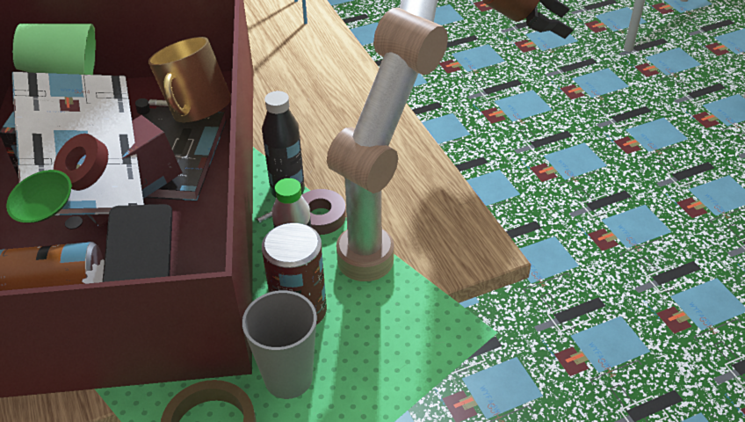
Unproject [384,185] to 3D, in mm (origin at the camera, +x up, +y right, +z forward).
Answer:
(29, 13, 914)

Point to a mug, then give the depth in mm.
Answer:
(190, 79), 1137 mm

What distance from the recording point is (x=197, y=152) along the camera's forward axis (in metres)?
1.16

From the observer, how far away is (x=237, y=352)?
88.3 cm

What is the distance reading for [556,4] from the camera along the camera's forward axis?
47.18 inches

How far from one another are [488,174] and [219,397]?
4.354 feet

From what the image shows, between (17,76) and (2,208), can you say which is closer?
(17,76)

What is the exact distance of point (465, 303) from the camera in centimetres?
179.0

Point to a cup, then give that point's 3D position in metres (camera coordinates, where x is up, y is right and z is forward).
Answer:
[54, 48], at (0.224, -0.439, 1.118)

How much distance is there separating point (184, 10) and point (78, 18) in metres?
0.16

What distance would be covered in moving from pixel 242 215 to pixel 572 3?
2.03 m

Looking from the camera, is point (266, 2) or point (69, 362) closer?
point (69, 362)

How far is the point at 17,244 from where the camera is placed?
1.06 metres

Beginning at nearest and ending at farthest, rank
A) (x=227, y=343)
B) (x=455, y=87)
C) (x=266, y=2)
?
(x=227, y=343)
(x=266, y=2)
(x=455, y=87)

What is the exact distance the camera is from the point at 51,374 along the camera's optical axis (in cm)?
87.6

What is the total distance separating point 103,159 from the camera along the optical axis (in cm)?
95.9

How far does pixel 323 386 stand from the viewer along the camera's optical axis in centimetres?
90.1

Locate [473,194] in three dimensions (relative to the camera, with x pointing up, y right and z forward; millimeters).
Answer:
(22, 140, 1117)

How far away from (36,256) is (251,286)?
0.25 m
